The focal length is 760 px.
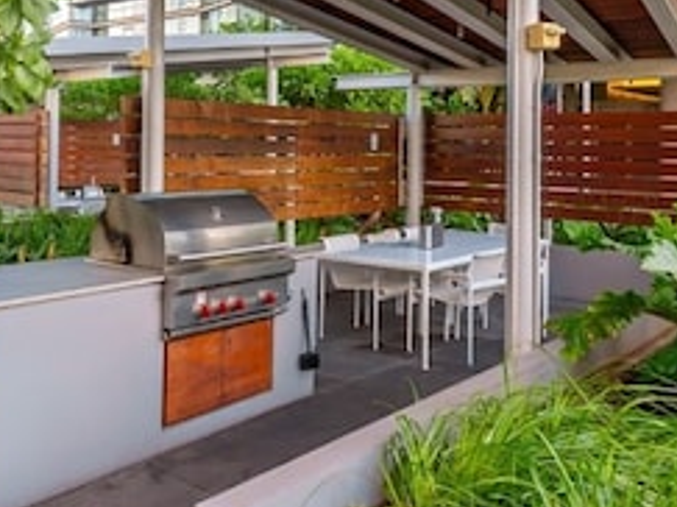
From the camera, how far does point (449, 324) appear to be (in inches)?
294

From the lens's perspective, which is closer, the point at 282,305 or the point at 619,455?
the point at 619,455

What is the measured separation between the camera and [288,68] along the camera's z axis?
12.3m

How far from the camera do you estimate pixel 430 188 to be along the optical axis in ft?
34.3

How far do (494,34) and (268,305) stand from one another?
4.83m

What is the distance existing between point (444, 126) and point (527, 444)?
7.85m

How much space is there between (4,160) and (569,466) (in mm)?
9106

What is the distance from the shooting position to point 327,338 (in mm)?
7047

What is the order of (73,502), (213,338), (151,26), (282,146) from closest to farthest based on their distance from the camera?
(73,502)
(213,338)
(151,26)
(282,146)

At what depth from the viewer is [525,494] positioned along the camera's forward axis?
2.54 m

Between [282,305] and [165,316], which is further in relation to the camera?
[282,305]

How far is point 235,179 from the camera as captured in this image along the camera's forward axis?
7.40m

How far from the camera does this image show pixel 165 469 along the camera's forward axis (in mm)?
4217

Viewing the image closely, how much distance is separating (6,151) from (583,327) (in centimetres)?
830

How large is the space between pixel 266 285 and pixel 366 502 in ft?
6.88

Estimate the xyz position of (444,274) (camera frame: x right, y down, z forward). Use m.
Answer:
(0.85, 0.13, 6.81)

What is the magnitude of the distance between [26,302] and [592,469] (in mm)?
2458

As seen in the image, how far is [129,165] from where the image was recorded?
6.80m

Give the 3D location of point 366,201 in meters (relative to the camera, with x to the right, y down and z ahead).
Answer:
(0.29, -0.68, 9.57)

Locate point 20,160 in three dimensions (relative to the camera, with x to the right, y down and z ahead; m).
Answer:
(-4.22, -1.22, 9.54)

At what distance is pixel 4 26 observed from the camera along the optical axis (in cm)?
209

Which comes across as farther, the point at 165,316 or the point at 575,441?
the point at 165,316

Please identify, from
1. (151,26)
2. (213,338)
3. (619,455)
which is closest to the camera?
(619,455)
